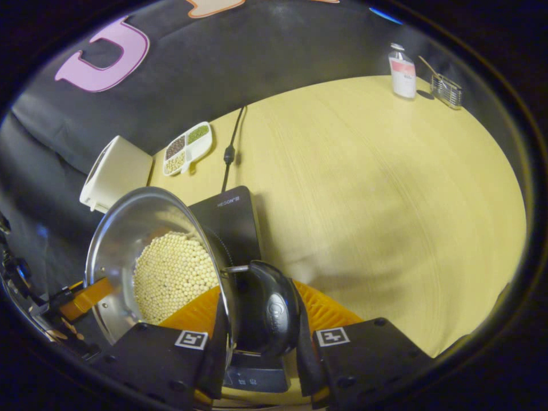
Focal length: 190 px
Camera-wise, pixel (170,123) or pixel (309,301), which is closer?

pixel (309,301)

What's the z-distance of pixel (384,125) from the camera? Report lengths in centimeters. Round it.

24 centimeters

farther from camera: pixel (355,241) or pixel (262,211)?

pixel (262,211)

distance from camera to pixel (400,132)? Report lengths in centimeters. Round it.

22 centimeters

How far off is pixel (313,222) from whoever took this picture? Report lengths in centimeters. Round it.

21 centimeters

